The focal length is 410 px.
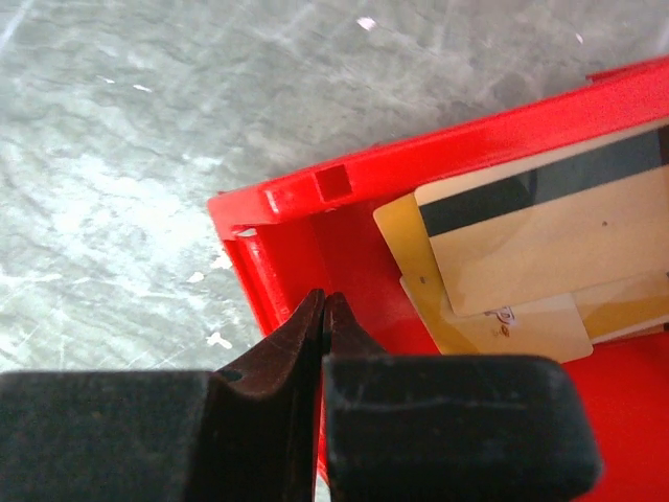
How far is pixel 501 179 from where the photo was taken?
140 millimetres

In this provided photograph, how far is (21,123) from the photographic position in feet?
0.59

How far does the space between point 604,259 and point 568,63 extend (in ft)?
0.24

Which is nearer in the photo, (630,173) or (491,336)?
(630,173)

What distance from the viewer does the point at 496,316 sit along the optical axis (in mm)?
162

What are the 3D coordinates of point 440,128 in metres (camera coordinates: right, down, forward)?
(0.038, -0.046, 0.158)

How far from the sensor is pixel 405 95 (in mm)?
156

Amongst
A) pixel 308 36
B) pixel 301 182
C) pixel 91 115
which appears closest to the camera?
pixel 301 182

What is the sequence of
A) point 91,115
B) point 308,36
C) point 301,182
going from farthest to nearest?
point 91,115 > point 308,36 > point 301,182

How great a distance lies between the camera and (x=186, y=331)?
7.90 inches

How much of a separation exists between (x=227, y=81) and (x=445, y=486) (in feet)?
0.55

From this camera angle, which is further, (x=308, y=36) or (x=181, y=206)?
(x=181, y=206)

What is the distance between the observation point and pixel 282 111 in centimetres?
16.4

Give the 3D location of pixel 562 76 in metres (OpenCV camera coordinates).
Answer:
(0.080, -0.062, 0.147)

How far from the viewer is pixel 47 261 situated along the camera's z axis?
0.20 meters

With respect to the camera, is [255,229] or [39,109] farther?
[39,109]

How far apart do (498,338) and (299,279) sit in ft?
0.28

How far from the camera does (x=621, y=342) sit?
6.58 inches

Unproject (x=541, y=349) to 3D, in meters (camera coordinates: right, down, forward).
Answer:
(0.082, 0.042, 0.167)

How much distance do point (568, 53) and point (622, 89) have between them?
0.07m

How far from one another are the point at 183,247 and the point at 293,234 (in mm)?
64

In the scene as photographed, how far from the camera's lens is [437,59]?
151 millimetres

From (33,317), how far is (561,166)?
0.833 ft
